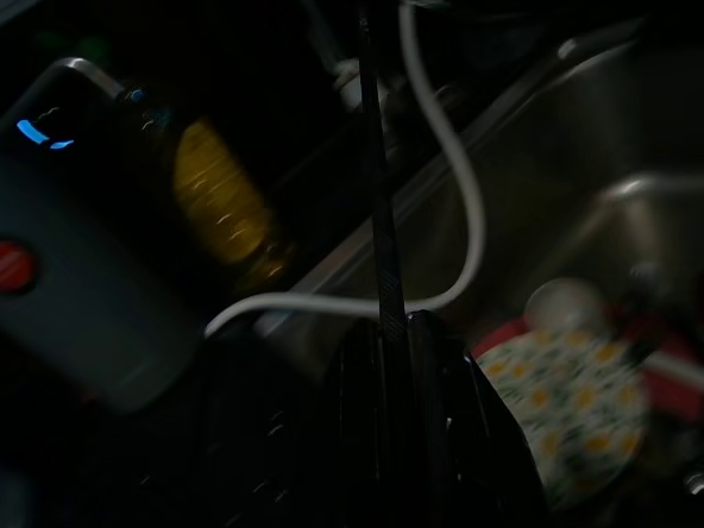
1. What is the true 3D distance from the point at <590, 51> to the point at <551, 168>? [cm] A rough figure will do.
14 centimeters.
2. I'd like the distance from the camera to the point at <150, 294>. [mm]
403 millimeters.
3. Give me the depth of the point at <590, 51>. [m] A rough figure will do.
0.56 meters.
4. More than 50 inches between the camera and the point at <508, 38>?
Nope.
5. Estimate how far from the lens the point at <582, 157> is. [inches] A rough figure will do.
23 inches.
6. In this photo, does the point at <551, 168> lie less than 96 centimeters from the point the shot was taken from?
Yep.
